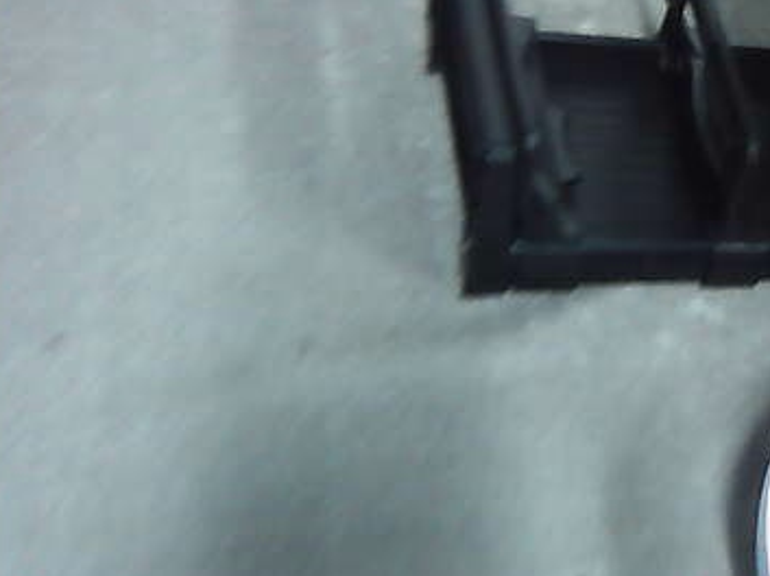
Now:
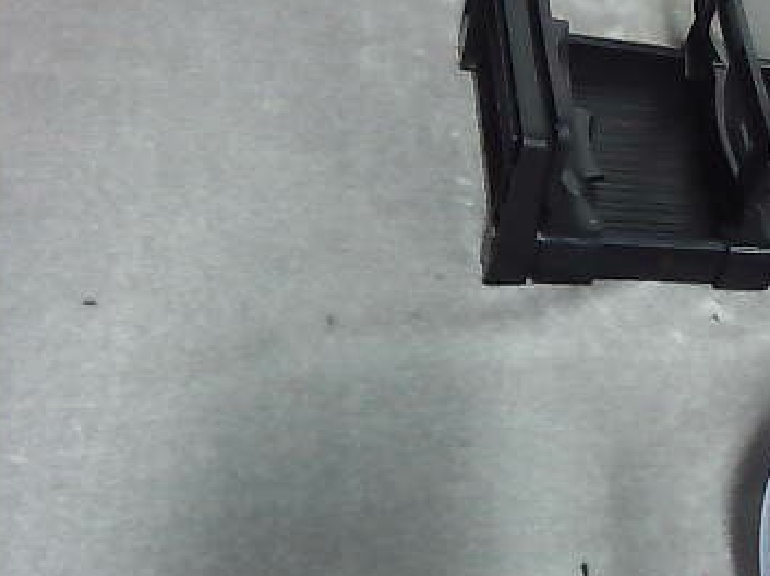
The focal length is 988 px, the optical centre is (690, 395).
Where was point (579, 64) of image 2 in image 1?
[551, 61]
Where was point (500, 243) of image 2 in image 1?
[476, 255]
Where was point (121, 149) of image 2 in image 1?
[82, 178]
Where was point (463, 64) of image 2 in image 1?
[431, 67]
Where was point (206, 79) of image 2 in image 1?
[166, 100]
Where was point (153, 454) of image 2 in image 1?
[129, 494]
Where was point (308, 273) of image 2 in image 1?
[281, 296]
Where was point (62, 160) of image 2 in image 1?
[22, 193]
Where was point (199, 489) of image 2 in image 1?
[178, 527]
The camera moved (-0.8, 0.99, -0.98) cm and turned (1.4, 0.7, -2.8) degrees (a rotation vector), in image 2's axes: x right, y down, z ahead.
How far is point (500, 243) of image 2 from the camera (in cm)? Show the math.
Match in image 1: (476, 255)
Lens distortion: small
Corrected for the turn = (476, 255) rotated by (-1.4, -0.7, 2.8) degrees = (471, 269)
Shift in x = 471 - 500 = -29 px
Pixels from centre = 471 - 690 = -219 px
Depth = (focal length * move right - pixels from centre * move ahead) / shift = (988 * (-0.8) - (-219) * (-0.98)) / (-29) = (-790.4 - 214.62) / (-29) = -1005.02 / (-29) = 34.7 cm
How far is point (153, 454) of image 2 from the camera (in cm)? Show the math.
Match in image 1: (129, 494)
Lens distortion: small
Corrected for the turn = (129, 494) rotated by (-1.4, -0.7, 2.8) degrees = (107, 491)
Shift in x = 107 - 153 = -46 px
Pixels from centre = 107 - 690 = -583 px
Depth = (focal length * move right - pixels from centre * move ahead) / shift = (988 * (-0.8) - (-583) * (-0.98)) / (-46) = (-790.4 - 571.34) / (-46) = -1361.74 / (-46) = 29.6 cm
